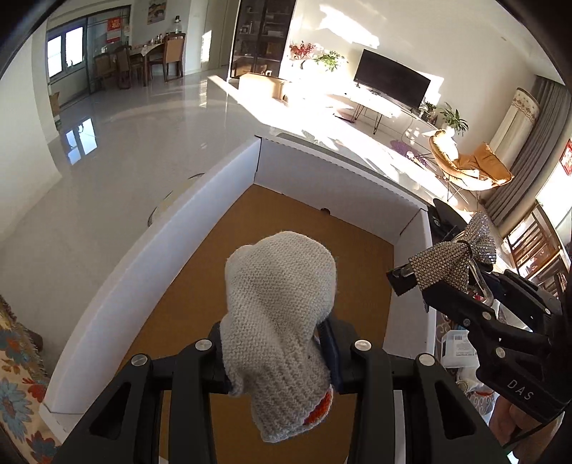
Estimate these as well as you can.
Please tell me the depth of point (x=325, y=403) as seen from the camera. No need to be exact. 80 millimeters
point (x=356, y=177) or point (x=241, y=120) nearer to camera point (x=356, y=177)
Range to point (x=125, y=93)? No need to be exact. 2169 millimeters
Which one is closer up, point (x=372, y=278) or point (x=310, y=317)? point (x=310, y=317)
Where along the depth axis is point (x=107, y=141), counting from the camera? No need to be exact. 1361 millimeters
